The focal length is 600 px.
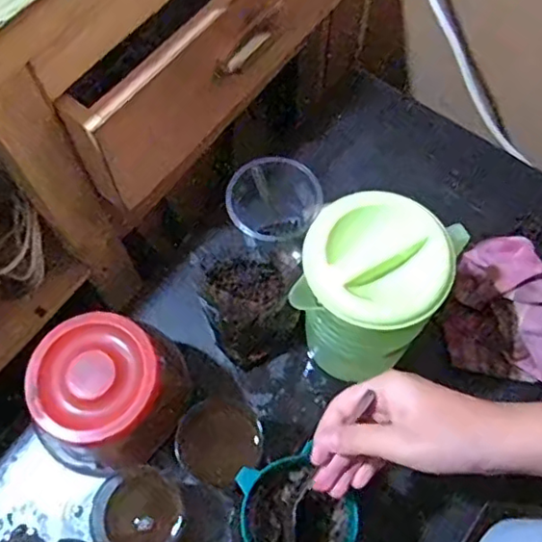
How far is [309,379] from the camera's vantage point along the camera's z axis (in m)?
0.612

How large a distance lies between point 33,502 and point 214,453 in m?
0.183

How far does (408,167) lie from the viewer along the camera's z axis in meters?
0.707

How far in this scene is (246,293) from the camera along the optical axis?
1.946 feet

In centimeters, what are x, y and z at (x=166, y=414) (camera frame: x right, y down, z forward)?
(-9.3, 12.5, 53.8)

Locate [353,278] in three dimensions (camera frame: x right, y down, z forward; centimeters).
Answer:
(6.0, 0.5, 43.5)

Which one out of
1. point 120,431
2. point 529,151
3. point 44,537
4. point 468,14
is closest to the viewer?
point 120,431

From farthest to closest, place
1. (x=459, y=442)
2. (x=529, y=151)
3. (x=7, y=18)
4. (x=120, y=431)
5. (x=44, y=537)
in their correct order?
1. (x=529, y=151)
2. (x=44, y=537)
3. (x=120, y=431)
4. (x=7, y=18)
5. (x=459, y=442)

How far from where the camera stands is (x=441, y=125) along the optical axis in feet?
2.333

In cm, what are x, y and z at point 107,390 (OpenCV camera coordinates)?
(-12.8, 9.2, 47.3)

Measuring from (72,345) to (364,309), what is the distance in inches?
9.30

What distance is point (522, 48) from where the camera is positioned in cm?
70.8

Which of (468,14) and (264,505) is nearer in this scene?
(264,505)

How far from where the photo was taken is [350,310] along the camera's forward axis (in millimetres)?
434

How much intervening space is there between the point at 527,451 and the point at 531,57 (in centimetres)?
52.9

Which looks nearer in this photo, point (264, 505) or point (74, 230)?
point (264, 505)

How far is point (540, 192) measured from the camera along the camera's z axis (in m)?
0.687

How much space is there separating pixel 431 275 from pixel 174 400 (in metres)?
0.253

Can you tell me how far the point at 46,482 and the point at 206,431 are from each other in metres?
0.169

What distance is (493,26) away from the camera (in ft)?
2.319

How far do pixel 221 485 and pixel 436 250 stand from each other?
0.273 meters

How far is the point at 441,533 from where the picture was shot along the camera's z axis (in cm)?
60.9

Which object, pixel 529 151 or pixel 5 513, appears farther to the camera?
pixel 529 151
